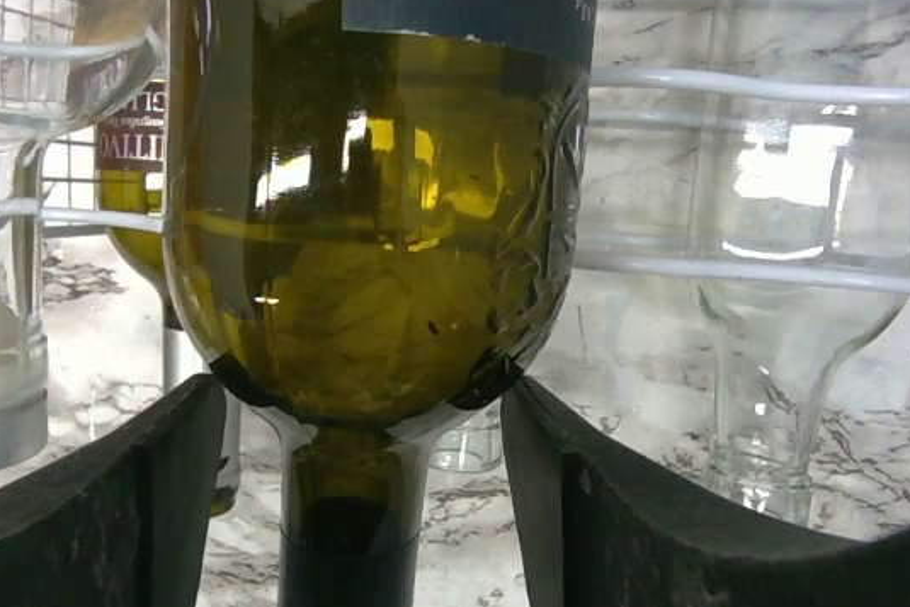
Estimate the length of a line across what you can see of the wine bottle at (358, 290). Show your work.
True size ~ 6.6 cm
Edges: (174, 286), (564, 295)
Size in pixels = sqrt((564 - 174)**2 + (295 - 286)**2) = 390 px
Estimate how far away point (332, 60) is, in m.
0.104
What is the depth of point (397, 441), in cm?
12.5
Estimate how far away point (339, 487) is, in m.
0.129
